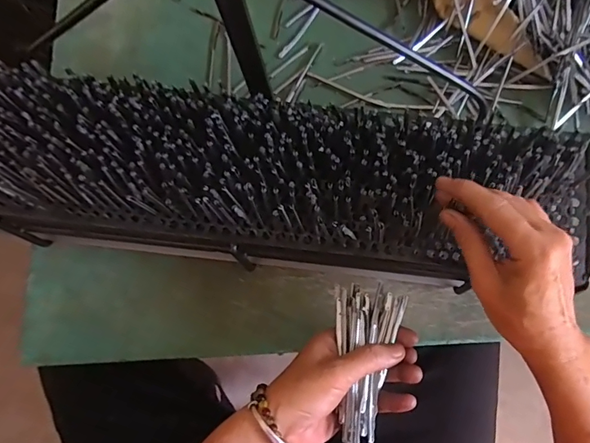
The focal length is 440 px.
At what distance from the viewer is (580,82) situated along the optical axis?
452 mm

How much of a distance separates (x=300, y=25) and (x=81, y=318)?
16.26 inches

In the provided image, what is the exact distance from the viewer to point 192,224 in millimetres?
401

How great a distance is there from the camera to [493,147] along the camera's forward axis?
345mm

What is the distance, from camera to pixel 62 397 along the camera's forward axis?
559mm

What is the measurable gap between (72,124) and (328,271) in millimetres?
261

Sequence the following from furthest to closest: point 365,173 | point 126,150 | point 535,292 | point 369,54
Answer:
point 369,54 → point 126,150 → point 365,173 → point 535,292

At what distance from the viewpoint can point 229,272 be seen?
46.7 cm

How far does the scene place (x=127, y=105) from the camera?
398mm

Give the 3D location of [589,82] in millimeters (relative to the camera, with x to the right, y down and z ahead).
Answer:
(320, -150, 453)

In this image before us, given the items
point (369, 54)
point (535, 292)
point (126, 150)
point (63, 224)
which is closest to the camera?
point (535, 292)

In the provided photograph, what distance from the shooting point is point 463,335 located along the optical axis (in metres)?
0.41

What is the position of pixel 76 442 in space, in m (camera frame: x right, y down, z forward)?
(-0.278, 0.288, 0.581)

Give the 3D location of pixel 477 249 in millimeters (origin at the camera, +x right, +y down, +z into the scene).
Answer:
(126, 20, 285)

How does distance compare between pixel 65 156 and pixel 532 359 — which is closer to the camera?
pixel 532 359

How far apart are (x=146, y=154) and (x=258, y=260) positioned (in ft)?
0.48

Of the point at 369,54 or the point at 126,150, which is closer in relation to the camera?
the point at 126,150

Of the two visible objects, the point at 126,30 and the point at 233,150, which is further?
the point at 126,30

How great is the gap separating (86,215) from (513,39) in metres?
0.47

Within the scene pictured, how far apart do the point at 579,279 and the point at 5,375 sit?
4.216 ft

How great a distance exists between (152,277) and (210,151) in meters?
0.18

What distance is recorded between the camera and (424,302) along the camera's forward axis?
16.84 inches

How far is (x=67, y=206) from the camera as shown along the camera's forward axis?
0.42 metres
